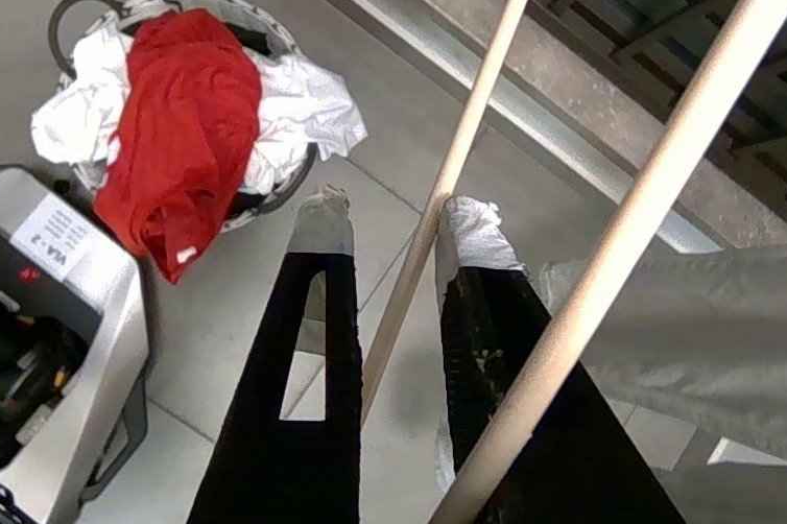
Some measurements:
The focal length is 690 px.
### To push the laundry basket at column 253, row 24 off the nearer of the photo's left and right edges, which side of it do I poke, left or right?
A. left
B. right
B. right

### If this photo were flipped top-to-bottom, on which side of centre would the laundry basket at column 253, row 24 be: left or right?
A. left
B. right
A. left

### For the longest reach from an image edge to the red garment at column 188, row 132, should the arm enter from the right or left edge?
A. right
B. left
A. right

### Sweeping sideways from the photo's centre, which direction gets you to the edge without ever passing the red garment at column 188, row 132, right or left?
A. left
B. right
B. right

